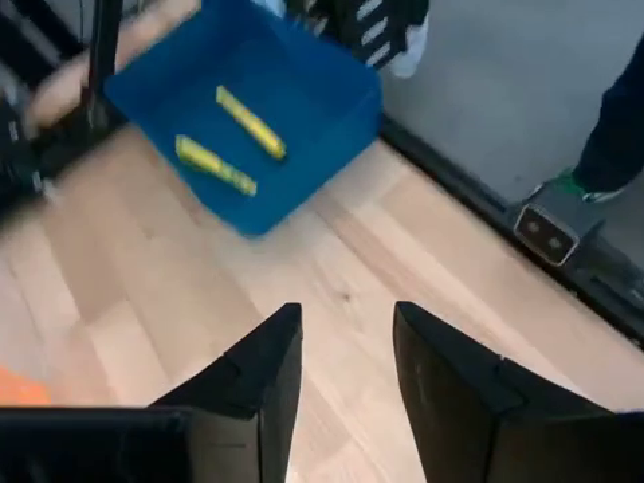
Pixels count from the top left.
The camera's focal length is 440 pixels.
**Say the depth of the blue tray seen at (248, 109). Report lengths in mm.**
481

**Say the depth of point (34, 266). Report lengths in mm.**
456

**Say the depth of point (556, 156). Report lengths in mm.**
1265

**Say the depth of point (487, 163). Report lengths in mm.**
1305

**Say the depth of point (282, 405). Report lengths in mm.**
73

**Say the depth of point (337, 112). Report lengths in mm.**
449

